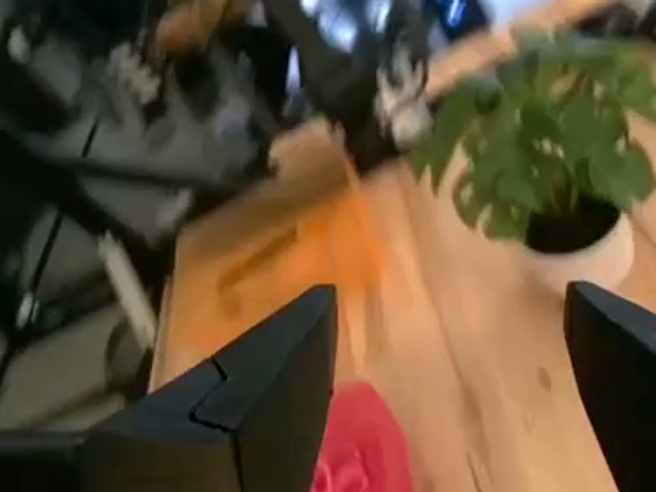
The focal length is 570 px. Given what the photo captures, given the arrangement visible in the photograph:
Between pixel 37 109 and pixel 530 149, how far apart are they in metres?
4.001

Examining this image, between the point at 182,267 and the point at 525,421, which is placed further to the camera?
the point at 182,267

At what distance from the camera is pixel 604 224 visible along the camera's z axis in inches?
17.14

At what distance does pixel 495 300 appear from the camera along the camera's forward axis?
1.790 feet

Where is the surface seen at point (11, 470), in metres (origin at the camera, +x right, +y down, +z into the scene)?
(-0.019, 0.013, 0.038)

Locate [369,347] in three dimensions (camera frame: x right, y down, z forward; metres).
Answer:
(0.045, 0.104, 0.596)

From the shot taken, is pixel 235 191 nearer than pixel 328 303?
No

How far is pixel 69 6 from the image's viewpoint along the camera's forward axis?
5.650 feet

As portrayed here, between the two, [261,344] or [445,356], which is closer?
[261,344]

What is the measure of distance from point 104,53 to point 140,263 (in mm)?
1198

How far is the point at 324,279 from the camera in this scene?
695 millimetres

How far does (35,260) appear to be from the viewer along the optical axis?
10.452 ft

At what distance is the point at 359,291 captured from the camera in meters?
0.652

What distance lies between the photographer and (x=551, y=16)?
2.483 feet

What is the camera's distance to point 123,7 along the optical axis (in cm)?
179.1

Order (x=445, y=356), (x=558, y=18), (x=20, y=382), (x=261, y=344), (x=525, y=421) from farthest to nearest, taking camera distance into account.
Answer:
(x=20, y=382) > (x=558, y=18) > (x=445, y=356) > (x=525, y=421) > (x=261, y=344)

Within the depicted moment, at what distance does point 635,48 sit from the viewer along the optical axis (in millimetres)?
638

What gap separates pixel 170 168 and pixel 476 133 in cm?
47.3

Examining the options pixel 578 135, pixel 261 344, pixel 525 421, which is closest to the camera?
pixel 261 344

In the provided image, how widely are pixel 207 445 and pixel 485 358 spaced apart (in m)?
0.493

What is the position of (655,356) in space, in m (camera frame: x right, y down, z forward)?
(0.044, 0.015, 0.072)

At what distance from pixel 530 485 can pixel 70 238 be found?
3081 millimetres

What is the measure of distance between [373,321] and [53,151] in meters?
0.426
